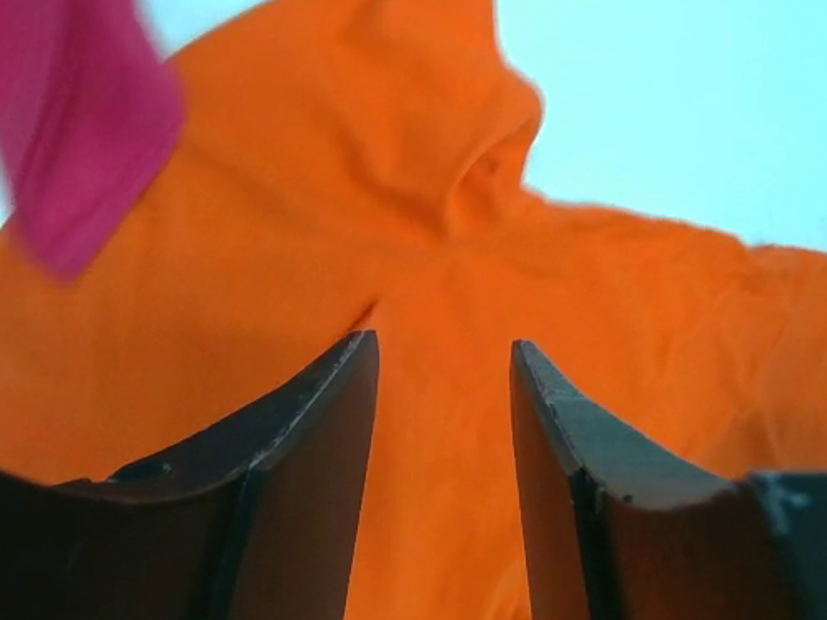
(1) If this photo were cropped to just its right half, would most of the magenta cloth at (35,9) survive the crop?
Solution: no
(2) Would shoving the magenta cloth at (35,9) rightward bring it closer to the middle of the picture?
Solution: yes
